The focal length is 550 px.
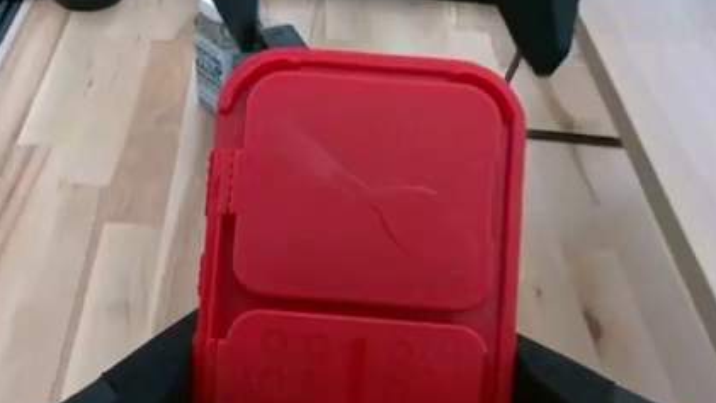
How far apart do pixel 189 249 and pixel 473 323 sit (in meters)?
0.340

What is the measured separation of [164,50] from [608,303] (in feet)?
1.473

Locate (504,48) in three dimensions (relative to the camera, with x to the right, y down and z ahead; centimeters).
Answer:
(15.3, -16.3, 62.8)

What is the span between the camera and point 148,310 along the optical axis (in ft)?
1.160

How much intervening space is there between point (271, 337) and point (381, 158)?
3.1 cm

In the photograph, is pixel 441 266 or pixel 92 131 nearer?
pixel 441 266

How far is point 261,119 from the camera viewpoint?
0.082 metres

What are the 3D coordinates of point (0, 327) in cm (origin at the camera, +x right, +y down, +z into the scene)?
(-23.1, 8.1, 32.5)

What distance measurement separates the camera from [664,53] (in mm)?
381

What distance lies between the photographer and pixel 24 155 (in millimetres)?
417

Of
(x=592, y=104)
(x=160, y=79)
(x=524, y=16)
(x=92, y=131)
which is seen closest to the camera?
(x=524, y=16)

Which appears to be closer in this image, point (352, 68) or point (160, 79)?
point (352, 68)

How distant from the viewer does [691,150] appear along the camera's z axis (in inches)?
12.65

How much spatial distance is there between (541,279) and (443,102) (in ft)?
1.242

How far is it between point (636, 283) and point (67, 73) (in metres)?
0.516

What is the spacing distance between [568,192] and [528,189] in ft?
0.119

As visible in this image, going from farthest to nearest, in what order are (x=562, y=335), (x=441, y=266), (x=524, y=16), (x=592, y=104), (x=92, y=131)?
(x=592, y=104) > (x=92, y=131) > (x=562, y=335) > (x=524, y=16) > (x=441, y=266)

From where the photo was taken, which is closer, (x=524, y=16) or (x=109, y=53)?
(x=524, y=16)

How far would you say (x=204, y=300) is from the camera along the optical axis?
0.263 ft

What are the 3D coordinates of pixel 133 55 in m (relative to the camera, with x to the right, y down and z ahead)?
(-0.218, -0.142, 0.519)

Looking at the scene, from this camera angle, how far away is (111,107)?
46.9 cm

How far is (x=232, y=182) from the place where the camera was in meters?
0.081

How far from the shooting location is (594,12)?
40.1 centimetres
